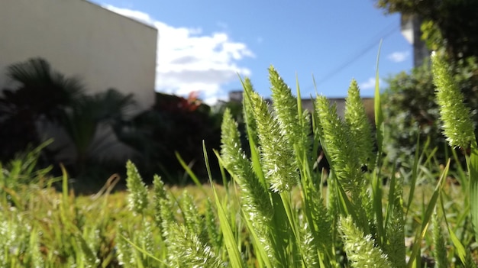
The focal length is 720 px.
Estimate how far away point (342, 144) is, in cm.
34.8
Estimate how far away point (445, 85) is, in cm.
35.0
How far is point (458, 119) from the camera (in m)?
0.350
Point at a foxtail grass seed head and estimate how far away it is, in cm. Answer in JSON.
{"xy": [243, 170], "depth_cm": 35.0}
